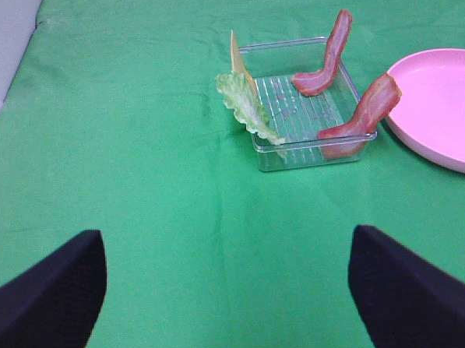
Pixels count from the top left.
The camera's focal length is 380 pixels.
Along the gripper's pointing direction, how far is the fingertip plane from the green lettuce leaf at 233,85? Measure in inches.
12.9 inches
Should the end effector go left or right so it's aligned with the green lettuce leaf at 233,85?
right
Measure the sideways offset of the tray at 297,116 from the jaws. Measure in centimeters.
10.0 centimeters to the right
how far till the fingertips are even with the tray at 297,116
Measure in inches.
15.2 inches
